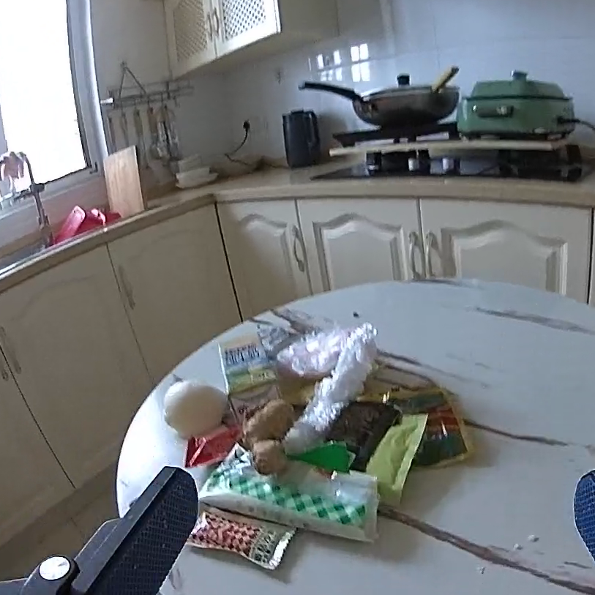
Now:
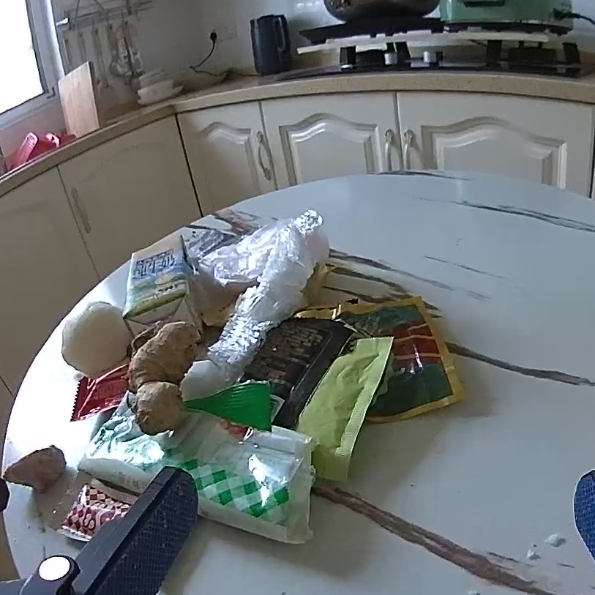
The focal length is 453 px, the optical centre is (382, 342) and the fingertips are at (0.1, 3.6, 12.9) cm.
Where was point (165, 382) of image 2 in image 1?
[274, 441]
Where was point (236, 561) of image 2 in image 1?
[324, 555]
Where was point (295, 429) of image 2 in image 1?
[365, 473]
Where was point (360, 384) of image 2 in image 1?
[406, 445]
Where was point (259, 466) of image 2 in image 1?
[343, 494]
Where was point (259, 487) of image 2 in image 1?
[345, 507]
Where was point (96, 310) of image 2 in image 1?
[196, 387]
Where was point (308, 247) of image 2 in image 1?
[367, 351]
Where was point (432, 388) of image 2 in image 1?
[453, 448]
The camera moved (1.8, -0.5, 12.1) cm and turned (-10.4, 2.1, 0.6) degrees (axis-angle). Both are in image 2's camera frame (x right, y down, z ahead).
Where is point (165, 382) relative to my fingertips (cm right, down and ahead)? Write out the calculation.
Match in image 1: (274, 441)
Lens distortion: too large to triangulate
Estimated depth: about 21.0 cm
Right of the camera: about -10.9 cm
Down from the camera: about 2.1 cm
From the fingertips = (right, down, depth) - fingertips = (-10.9, 2.1, 21.0) - (0.1, 3.6, 12.9) = (-11.0, -1.5, 8.1) cm
Between the fingers? no
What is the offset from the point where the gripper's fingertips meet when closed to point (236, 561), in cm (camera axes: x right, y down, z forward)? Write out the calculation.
Match in image 1: (324, 555)
Lens distortion: noticeable, but triangulation still works here
Without the rotation = (324, 555) rotated by (10.4, -2.1, -0.6) degrees = (313, 463)
Disparity in y = 463 - 561 = -98 px
Pixels from centre = 463 - 342 = 121 px
Depth = (focal length * move down - pixels from centre * move ahead) / disparity = (453 * (-0.5) - 121 * 12.1) / (-98) = (-226.5 - 1464.1) / (-98) = -1690.6 / (-98) = 17.3 cm
Right of the camera: about -6.3 cm
Down from the camera: about 9.6 cm
From the fingertips = (right, down, depth) - fingertips = (-6.3, 9.6, 17.3) - (0.1, 3.6, 12.9) = (-6.4, 6.0, 4.4) cm
Between the fingers? no
